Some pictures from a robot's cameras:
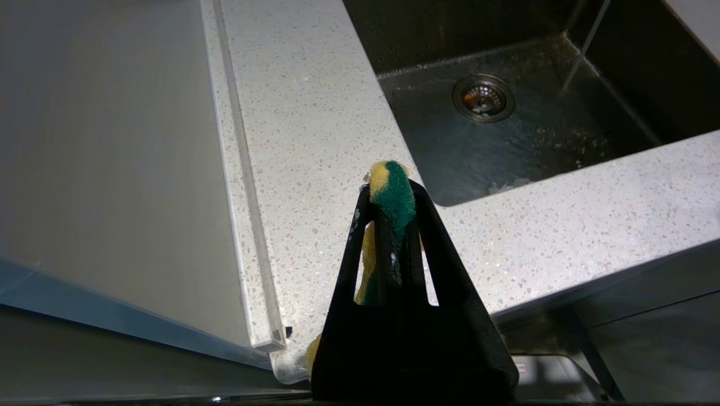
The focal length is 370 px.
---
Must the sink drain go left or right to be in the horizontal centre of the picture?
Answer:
left
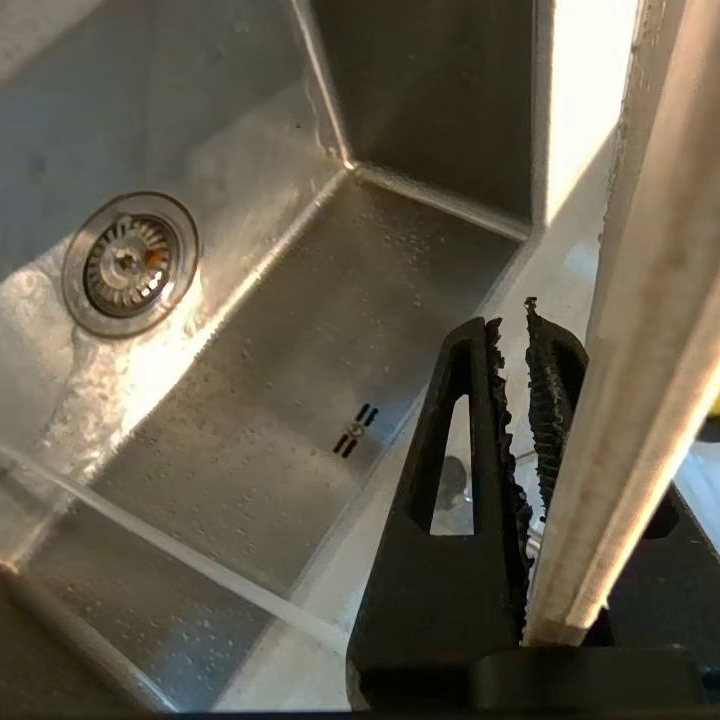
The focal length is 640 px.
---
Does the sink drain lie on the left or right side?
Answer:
left
